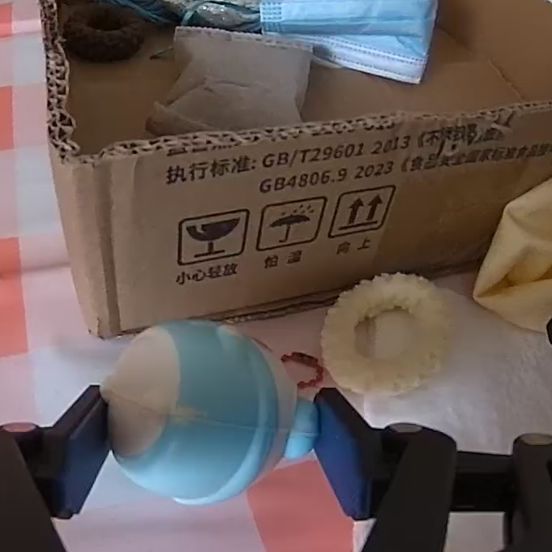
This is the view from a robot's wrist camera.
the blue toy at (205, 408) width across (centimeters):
4.0
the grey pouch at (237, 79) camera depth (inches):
9.3
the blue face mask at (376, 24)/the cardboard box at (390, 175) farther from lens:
blue face mask
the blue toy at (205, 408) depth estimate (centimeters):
11.6
